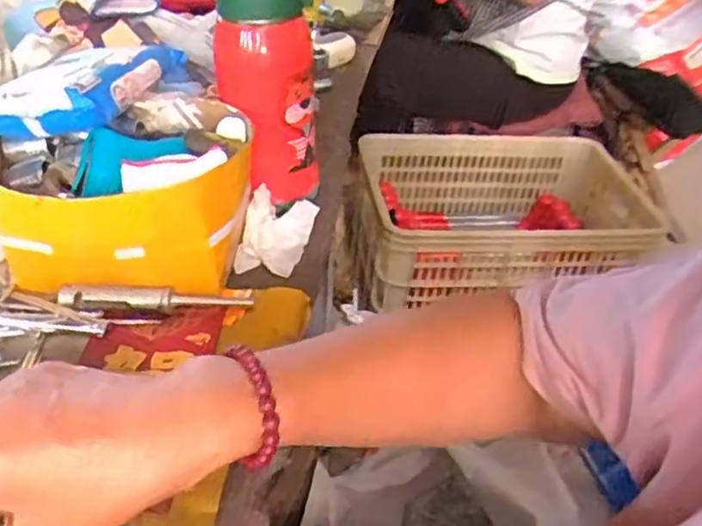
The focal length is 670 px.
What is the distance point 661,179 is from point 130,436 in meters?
1.859

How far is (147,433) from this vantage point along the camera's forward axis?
0.303m

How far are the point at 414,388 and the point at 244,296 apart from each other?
16.8 cm

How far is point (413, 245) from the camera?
113.0 cm

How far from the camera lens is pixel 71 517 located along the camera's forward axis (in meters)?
0.293

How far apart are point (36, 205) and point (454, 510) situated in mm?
780

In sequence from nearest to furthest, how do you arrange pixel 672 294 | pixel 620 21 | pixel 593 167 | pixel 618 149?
pixel 672 294 < pixel 593 167 < pixel 618 149 < pixel 620 21

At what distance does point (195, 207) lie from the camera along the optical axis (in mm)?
444

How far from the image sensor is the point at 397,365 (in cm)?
36.4

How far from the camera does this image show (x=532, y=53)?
57.72 inches

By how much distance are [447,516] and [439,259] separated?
1.361ft

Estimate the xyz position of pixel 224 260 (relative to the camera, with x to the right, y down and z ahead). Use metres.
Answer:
(-0.101, -0.002, 0.537)

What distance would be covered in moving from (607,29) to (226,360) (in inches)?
72.60

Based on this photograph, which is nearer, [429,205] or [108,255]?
[108,255]

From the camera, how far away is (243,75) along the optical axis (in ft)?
1.667

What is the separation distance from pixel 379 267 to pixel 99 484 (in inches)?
34.61

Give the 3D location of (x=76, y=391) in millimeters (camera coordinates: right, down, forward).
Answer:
(-127, 59, 310)

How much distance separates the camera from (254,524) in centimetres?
35.9

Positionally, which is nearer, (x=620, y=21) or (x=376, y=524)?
(x=376, y=524)

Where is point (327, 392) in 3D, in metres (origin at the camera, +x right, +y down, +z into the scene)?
(-0.012, 0.066, 0.344)

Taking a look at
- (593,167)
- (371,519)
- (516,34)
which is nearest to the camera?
(371,519)

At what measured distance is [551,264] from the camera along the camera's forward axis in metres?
1.200

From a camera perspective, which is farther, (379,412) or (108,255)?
(108,255)
